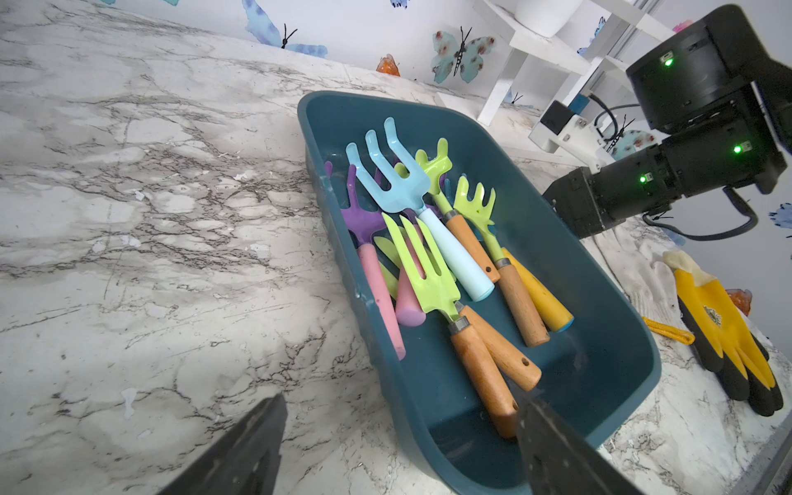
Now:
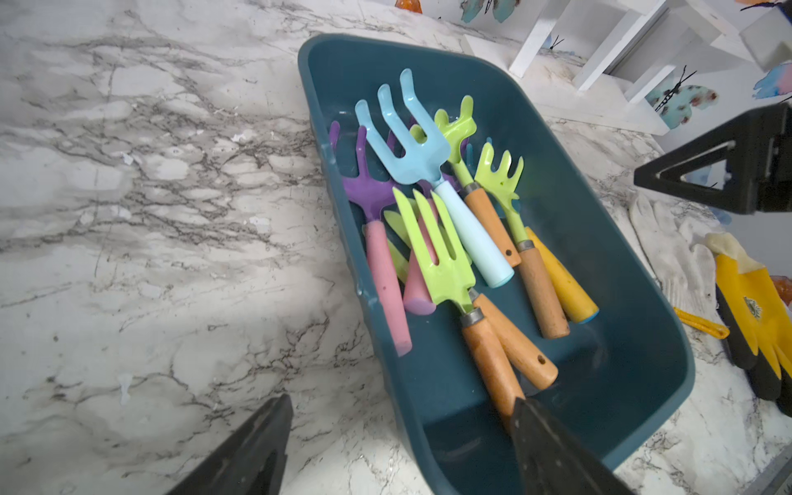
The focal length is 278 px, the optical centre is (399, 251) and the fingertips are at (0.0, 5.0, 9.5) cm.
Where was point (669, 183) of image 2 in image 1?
[622, 206]
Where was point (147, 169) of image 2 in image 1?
[156, 204]
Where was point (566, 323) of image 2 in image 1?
[546, 331]
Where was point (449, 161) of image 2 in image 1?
[430, 193]
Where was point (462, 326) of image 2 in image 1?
[450, 334]
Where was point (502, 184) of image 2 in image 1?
[478, 211]
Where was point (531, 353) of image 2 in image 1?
[515, 356]
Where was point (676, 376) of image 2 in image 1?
[645, 368]
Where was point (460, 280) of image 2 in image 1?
[446, 294]
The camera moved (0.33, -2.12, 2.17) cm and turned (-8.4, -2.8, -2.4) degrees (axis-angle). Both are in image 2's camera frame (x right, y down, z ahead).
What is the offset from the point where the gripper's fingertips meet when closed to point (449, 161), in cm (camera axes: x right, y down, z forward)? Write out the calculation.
Same point in image 1: (430, 193)
Lens distortion: small, but non-square pixels can throw off triangulation
Estimated depth ≈ 29.9 cm
Right of the camera ≈ 5.3 cm
Down from the camera ≈ -9.1 cm
From the fingertips = (right, down, depth) - fingertips = (5.3, -9.1, 29.9) - (0.0, 5.0, 9.5) = (5.3, -14.1, 20.4) cm
Would closing now pinch that exact spot? no
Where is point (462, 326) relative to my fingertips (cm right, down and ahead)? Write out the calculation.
Same point in image 1: (450, 334)
Lens distortion: small
With the camera's turn undone = (450, 334) rotated by (8.4, 2.8, 2.4) degrees = (460, 294)
Disparity in y = 294 - 326 = -32 px
Pixels from centre = 294 - 251 = 43 px
Depth = (focal length × move down - pixels from centre × move ahead) / disparity = (278 × (-2.12) - 43 × 2.17) / (-32) = (-589.36 - 93.31) / (-32) = -682.67 / (-32) = 21.3 cm
Right of the camera ≈ 4.8 cm
Down from the camera ≈ 5.3 cm
From the fingertips = (right, down, depth) - fingertips = (4.8, 5.3, 21.3) - (0.0, 5.0, 9.5) = (4.8, 0.3, 11.8) cm
Would closing now pinch that exact spot? no
